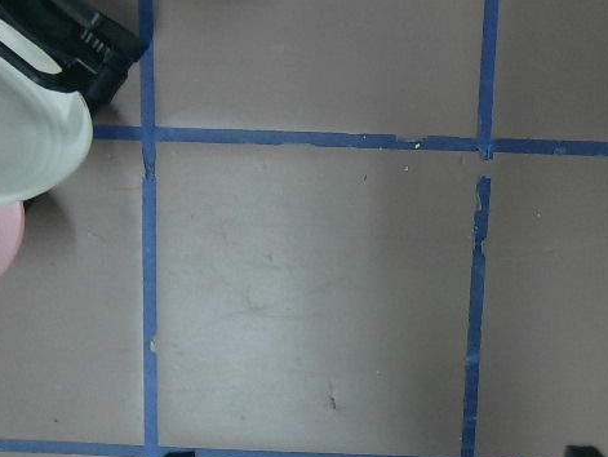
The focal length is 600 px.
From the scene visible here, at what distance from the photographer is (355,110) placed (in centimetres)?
44.2

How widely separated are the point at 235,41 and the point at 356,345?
24.3cm

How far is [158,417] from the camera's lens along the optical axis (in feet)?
1.528

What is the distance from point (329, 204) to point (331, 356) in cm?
11.6

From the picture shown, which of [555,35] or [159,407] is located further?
[159,407]

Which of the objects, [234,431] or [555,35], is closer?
[555,35]

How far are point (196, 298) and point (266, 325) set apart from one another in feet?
0.187

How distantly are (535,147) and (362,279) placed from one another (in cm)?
16.0

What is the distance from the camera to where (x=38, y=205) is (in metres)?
0.463

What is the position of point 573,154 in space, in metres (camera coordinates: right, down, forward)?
(0.197, -0.054, 0.433)

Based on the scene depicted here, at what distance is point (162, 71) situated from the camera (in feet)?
1.473

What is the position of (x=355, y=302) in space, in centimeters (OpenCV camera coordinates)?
(3.9, 5.6, 45.0)

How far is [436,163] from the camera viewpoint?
1.444 feet

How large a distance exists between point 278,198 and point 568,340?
24.3 centimetres

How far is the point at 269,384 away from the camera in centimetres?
45.8

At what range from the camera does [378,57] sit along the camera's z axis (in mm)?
439

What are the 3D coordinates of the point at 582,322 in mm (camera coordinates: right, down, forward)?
(209, 70, 439)

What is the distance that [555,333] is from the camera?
441 mm

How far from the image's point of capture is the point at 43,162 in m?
0.387

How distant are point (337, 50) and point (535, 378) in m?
0.286
